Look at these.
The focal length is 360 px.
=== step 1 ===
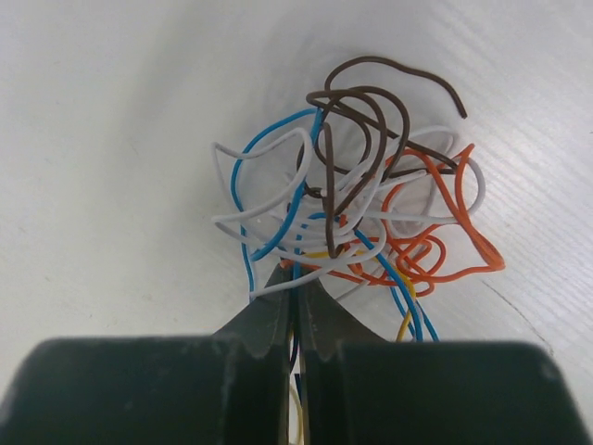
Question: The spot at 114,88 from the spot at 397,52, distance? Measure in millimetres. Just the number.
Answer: 112

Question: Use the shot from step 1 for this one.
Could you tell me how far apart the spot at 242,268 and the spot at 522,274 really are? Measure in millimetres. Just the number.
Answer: 117

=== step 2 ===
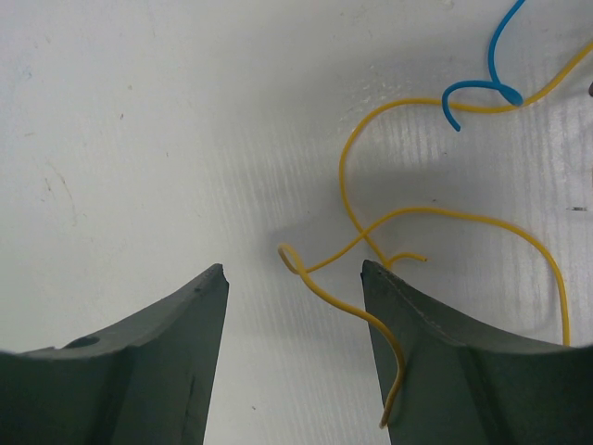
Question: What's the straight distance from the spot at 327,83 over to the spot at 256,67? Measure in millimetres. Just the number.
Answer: 34

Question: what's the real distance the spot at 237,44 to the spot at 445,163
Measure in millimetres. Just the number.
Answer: 103

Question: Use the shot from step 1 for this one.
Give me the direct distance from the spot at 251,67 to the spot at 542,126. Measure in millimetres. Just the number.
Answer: 103

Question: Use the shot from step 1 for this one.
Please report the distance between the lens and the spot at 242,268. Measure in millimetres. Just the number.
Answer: 168

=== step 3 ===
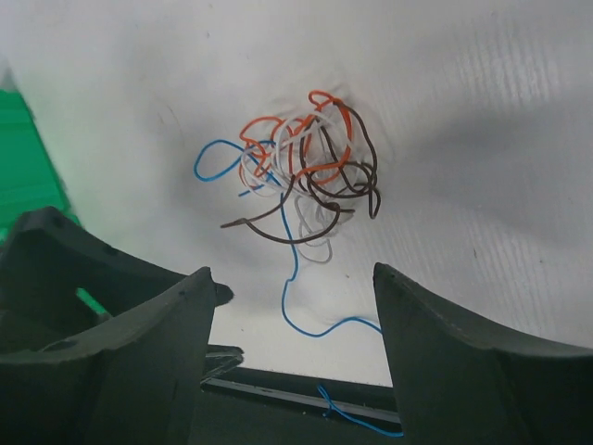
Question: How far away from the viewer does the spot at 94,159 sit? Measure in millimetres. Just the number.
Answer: 376

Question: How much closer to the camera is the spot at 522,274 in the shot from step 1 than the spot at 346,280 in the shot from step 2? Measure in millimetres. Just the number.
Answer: 24

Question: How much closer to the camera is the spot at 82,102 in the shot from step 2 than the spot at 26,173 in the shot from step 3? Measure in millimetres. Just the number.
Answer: 206

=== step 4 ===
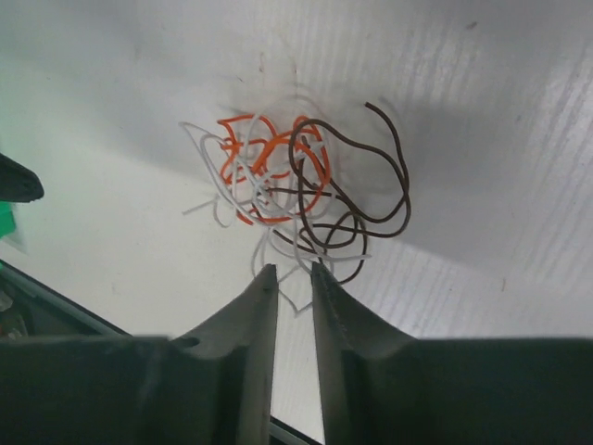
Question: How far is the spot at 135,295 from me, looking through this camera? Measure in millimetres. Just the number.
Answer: 281

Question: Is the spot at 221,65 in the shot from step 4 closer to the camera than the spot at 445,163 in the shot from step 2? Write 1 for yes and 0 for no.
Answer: 0

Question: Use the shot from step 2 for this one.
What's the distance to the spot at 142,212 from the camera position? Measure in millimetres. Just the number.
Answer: 207

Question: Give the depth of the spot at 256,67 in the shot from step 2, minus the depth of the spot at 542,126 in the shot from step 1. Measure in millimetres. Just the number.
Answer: 39

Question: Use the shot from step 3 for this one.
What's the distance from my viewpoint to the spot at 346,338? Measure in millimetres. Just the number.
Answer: 249

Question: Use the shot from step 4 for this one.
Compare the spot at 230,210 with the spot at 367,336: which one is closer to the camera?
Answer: spot at 367,336

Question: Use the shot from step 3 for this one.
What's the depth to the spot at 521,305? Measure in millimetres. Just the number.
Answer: 174

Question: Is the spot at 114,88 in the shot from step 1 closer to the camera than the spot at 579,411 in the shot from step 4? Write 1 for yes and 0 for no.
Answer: 0

